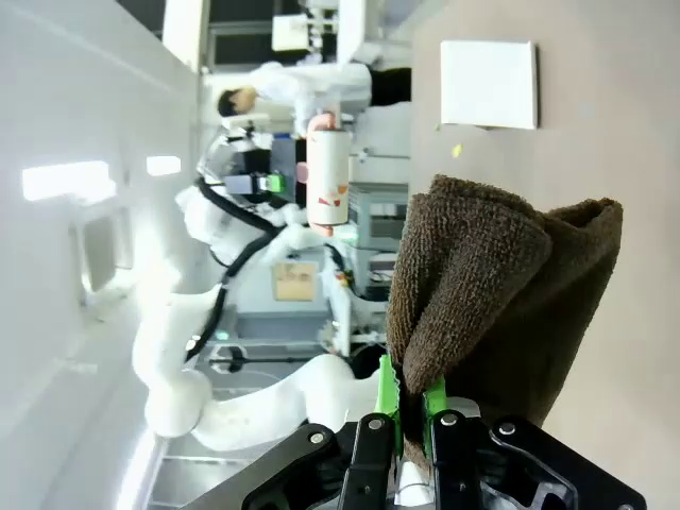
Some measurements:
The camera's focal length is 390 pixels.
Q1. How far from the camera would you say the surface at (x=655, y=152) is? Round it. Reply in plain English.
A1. The distance from the camera to the surface at (x=655, y=152) is 9 inches.

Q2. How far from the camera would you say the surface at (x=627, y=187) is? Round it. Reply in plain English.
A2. The distance from the camera to the surface at (x=627, y=187) is 10 inches.

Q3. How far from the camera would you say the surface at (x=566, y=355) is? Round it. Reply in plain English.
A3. The distance from the camera to the surface at (x=566, y=355) is 5 inches.

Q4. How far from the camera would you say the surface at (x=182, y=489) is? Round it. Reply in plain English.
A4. The distance from the camera to the surface at (x=182, y=489) is 117 inches.

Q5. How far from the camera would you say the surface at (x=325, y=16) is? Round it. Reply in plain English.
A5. The distance from the camera to the surface at (x=325, y=16) is 174 inches.

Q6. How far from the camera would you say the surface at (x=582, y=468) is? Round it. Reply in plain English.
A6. The distance from the camera to the surface at (x=582, y=468) is 3 inches.

